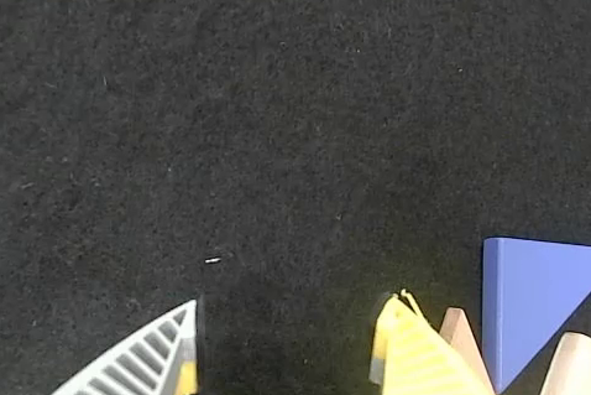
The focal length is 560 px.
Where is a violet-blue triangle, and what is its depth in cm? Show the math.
Pixel: (531, 295)
Endpoints: (482, 255), (563, 324)
Apparent span = sqrt((563 - 482)**2 + (324 - 255)**2) = 106 px
True span ~ 3.2 cm
Depth = focal length * true span / apparent span = 560 * 3.2 / 106 = 16.9 cm
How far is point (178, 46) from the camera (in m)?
0.161
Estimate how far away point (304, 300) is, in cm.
16.3
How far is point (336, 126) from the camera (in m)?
0.170
